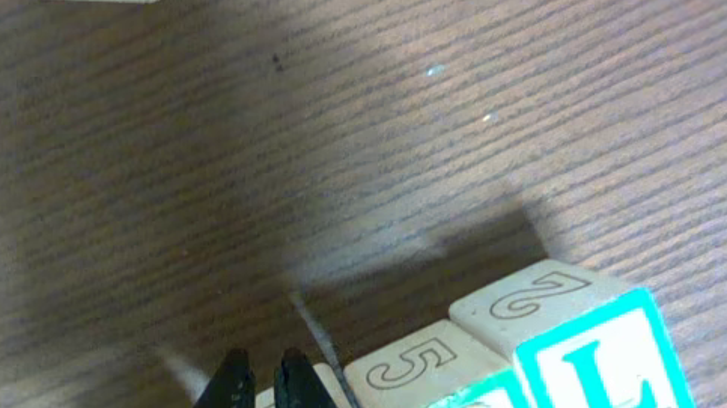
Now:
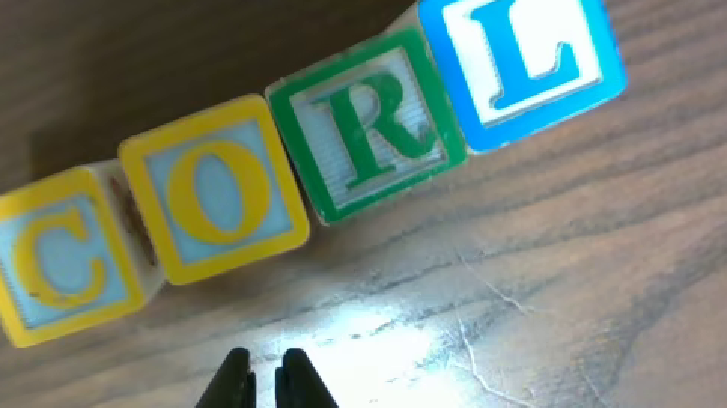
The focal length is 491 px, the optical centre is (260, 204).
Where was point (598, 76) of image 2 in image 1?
[673, 407]
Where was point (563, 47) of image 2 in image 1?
[643, 383]
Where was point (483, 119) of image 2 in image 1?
out of view
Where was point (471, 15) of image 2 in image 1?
[563, 359]
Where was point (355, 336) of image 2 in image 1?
out of view
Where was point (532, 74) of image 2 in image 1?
[616, 407]
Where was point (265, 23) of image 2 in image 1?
[339, 296]
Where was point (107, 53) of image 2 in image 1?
[183, 326]
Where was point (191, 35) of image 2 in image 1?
[267, 308]
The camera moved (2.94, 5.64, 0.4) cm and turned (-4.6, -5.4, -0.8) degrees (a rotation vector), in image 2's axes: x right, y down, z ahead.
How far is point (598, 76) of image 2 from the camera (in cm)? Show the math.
Match in image 1: (673, 407)
Lens distortion: small
Corrected for the turn = (673, 407) rotated by (4.6, 5.4, 0.8) degrees = (741, 384)
Parallax in y = 384 − 76 = 308 px
Pixels from centre = 384 − 204 = 180 px
Depth = (focal length × move down − pixels from centre × move ahead) ÷ parallax = (491 × 5.64 − 180 × 0.4) ÷ 308 = (2769.24 − 72) ÷ 308 = 2697.24 ÷ 308 = 8.8 cm
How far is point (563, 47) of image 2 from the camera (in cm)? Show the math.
Match in image 1: (643, 383)
Lens distortion: small
Corrected for the turn = (643, 383) rotated by (4.6, 5.4, 0.8) degrees = (709, 358)
Parallax in y = 358 − 47 = 311 px
Pixels from centre = 358 − 204 = 154 px
Depth = (focal length × move down − pixels from centre × move ahead) ÷ parallax = (491 × 5.64 − 154 × 0.4) ÷ 311 = (2769.24 − 61.6) ÷ 311 = 2707.64 ÷ 311 = 8.7 cm
